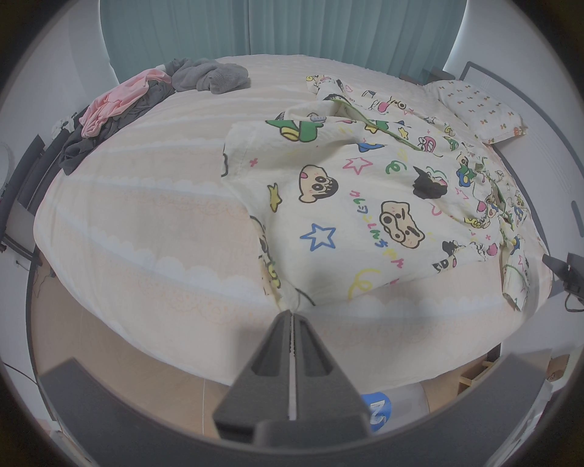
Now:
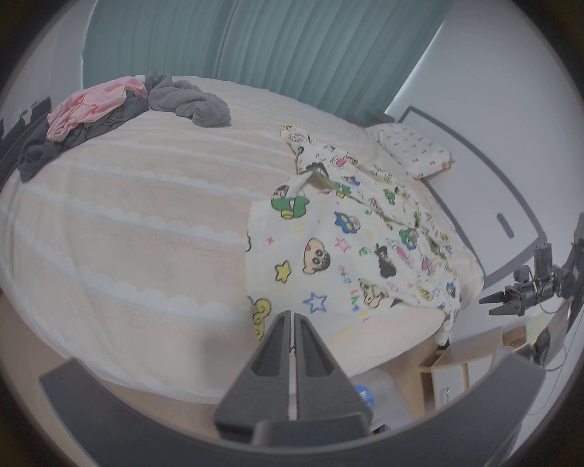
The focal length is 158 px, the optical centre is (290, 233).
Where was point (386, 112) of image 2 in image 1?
[444, 69]
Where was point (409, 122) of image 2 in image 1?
[471, 79]
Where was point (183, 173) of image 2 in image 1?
[186, 135]
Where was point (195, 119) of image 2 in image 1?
[212, 88]
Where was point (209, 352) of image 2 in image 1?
[154, 309]
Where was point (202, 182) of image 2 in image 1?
[200, 140]
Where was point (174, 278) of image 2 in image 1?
[147, 231]
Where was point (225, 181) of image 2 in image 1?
[224, 135]
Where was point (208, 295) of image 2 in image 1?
[168, 249]
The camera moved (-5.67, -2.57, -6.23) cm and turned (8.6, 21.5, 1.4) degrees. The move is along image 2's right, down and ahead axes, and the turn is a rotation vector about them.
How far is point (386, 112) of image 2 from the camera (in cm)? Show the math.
Match in image 1: (444, 69)
Lens distortion: too large to triangulate
Depth by eye ~ 123.5 cm
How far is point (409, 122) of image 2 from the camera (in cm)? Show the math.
Match in image 1: (471, 79)
Lens distortion: too large to triangulate
Depth by eye ~ 98.6 cm
